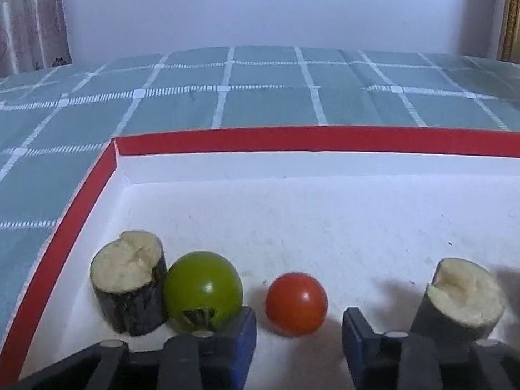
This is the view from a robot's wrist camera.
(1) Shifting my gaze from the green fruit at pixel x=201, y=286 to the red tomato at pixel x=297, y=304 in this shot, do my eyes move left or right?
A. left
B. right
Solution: B. right
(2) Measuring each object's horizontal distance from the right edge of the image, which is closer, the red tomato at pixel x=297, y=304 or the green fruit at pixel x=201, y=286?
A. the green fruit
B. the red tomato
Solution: B. the red tomato
